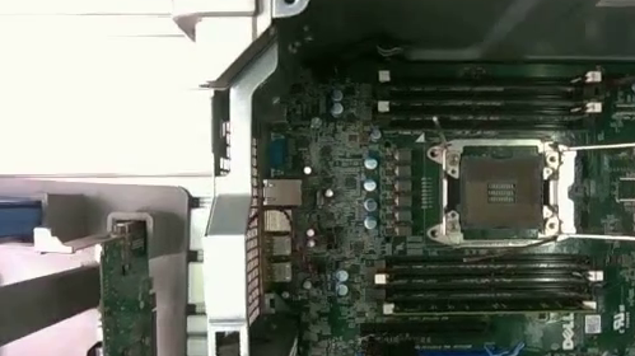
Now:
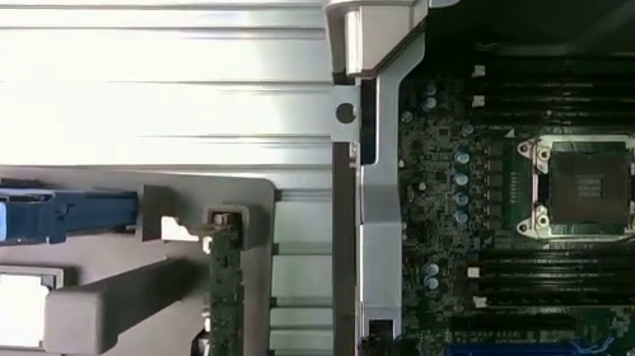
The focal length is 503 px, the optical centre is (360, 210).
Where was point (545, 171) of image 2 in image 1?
[456, 176]
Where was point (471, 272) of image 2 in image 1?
[378, 279]
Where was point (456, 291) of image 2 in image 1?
[368, 297]
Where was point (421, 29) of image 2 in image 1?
[273, 39]
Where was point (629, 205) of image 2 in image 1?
[542, 210]
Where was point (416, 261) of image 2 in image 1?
[328, 267]
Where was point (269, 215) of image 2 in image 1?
[183, 222]
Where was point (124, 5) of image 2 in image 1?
[36, 13]
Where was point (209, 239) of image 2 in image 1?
[99, 248]
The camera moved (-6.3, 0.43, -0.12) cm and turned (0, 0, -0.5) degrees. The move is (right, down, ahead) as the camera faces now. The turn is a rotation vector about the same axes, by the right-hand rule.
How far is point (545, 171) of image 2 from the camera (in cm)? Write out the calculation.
Same point in image 1: (456, 176)
Lens distortion: small
Without the rotation = (456, 176) rotated by (0, 0, 0.5) degrees = (456, 177)
Parallax in x = 456 − 545 = -89 px
Pixels from centre = 456 − 360 = 96 px
Depth = (focal length × move right − pixels from centre × move ahead) ÷ parallax = (503 × (-6.3) − 96 × (-0.12)) ÷ (-89) = (-3168.9 − (-11.52)) ÷ (-89) = -3157.38 ÷ (-89) = 35.5 cm
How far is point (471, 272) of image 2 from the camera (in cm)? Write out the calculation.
Same point in image 1: (378, 279)
Lens distortion: small
Without the rotation = (378, 279) rotated by (0, 0, 0.5) degrees = (377, 279)
Parallax in x = 377 − 471 = -94 px
Pixels from centre = 377 − 360 = 17 px
Depth = (focal length × move right − pixels from centre × move ahead) ÷ parallax = (503 × (-6.3) − 17 × (-0.12)) ÷ (-94) = (-3168.9 − (-2.04)) ÷ (-94) = -3166.86 ÷ (-94) = 33.7 cm
